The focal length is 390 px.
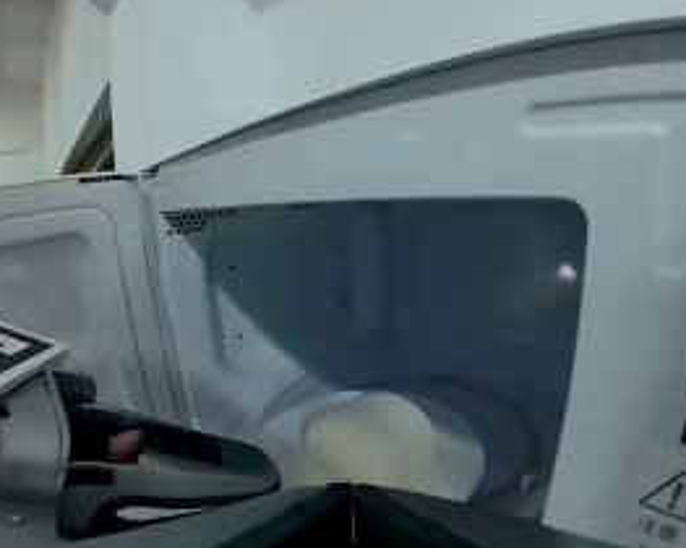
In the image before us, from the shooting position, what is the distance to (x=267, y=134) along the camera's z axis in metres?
0.14

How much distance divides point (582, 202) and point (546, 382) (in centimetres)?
29.7

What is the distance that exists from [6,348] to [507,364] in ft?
1.21

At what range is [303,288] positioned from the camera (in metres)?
0.39

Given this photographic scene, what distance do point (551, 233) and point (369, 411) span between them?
21.2cm

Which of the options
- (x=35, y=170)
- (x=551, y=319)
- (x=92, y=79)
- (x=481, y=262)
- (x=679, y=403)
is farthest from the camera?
(x=35, y=170)

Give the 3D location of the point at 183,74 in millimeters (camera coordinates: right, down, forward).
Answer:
(-252, -314, 563)

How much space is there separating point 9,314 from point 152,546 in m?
0.26

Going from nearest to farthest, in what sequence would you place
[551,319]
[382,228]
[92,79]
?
1. [551,319]
2. [382,228]
3. [92,79]

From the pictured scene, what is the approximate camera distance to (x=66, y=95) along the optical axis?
183.0 centimetres

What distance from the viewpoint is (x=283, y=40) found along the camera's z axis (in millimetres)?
587

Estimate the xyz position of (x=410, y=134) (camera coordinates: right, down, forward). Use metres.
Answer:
(0.017, -0.036, 0.096)

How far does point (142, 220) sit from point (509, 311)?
0.32 meters

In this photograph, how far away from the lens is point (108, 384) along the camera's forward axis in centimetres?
27.4

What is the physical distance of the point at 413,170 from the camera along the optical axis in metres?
0.10

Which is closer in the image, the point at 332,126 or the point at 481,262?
the point at 332,126

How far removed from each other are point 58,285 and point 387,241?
0.32 metres

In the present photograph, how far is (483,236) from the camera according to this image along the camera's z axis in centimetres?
35.6

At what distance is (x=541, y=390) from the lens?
0.31 m

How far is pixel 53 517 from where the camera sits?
0.11 metres

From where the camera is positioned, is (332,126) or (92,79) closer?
(332,126)

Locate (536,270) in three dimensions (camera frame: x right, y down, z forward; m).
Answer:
(0.168, -0.004, 0.319)

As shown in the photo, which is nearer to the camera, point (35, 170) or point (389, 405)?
point (389, 405)
